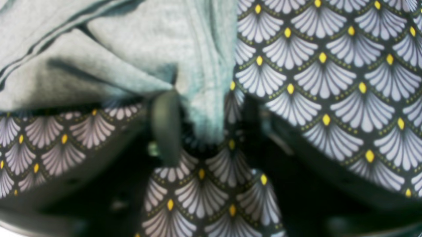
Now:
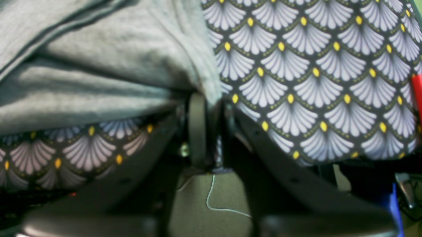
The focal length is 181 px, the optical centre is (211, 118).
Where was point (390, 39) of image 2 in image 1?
out of view
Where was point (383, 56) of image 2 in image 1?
out of view
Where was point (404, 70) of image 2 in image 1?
out of view
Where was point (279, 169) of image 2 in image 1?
on the gripper
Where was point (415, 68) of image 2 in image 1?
out of view
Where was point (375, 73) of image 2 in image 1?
out of view
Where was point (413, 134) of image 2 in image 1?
out of view
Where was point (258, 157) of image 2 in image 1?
on the gripper
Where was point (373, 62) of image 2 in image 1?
out of view
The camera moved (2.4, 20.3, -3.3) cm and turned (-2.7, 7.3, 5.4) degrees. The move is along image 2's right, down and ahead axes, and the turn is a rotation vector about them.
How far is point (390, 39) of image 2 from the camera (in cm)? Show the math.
Match in image 1: out of view, so can't triangulate
Depth by eye ≈ 13.4 cm
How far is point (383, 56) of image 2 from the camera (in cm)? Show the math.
Match in image 1: out of view, so can't triangulate
Depth by eye ≈ 13.2 cm
